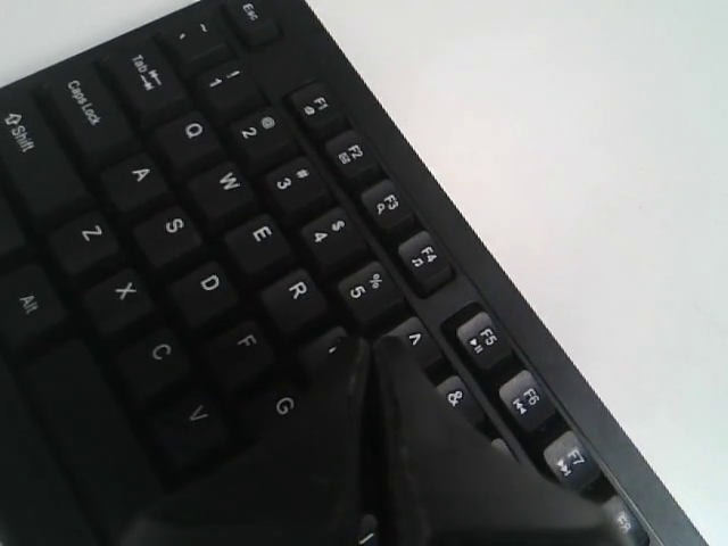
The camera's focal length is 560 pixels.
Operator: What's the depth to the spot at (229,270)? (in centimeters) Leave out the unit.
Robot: 15.6
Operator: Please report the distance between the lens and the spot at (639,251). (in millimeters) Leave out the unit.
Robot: 199
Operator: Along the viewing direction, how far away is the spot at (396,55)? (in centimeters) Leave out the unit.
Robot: 20.9
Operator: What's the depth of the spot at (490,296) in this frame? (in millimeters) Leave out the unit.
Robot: 164
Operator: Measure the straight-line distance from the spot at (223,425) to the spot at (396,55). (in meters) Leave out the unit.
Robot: 0.143
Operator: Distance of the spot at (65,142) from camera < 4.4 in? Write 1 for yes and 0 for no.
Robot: 0
